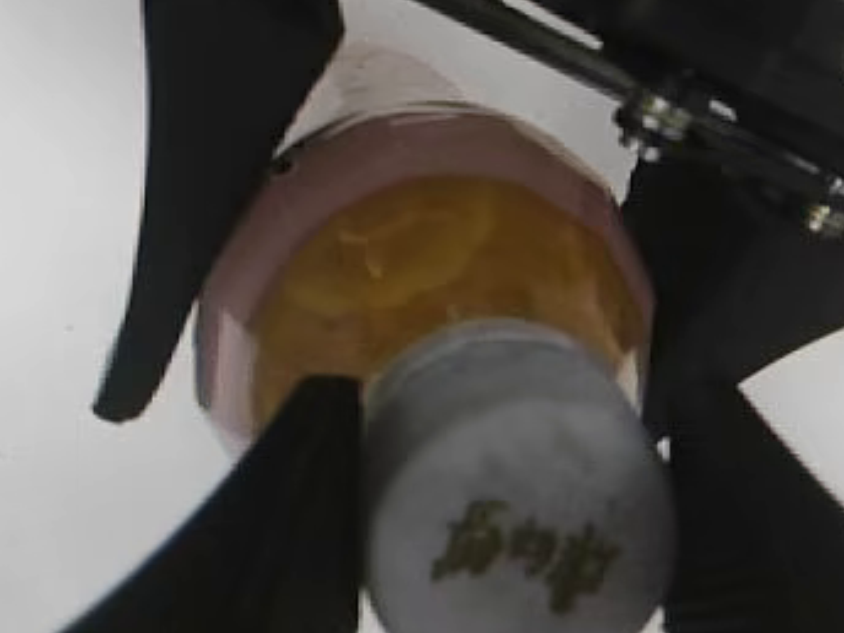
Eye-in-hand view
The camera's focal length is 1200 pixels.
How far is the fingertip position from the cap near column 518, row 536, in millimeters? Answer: Distance is 13 millimeters.
